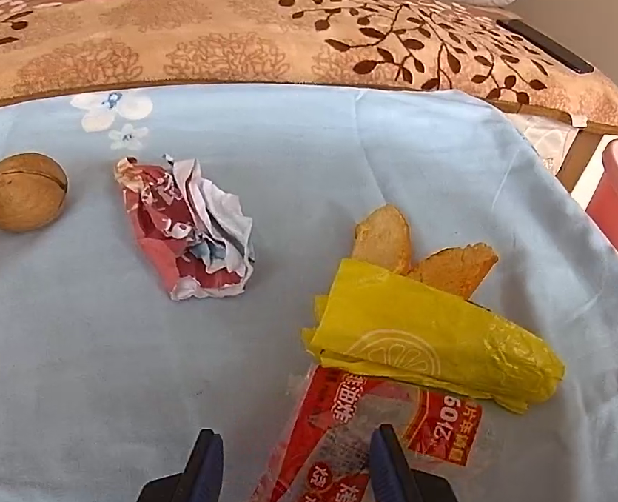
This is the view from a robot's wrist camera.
Point to a yellow bag.

<435, 339>

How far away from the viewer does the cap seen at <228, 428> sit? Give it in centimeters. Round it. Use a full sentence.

I can't tell, because I don't see any cap.

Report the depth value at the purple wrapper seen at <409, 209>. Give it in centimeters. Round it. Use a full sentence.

I don't see any purple wrapper in this image.

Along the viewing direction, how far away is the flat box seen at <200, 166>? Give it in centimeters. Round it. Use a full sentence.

I'd need a view that shows the flat box, and this one doesn't.

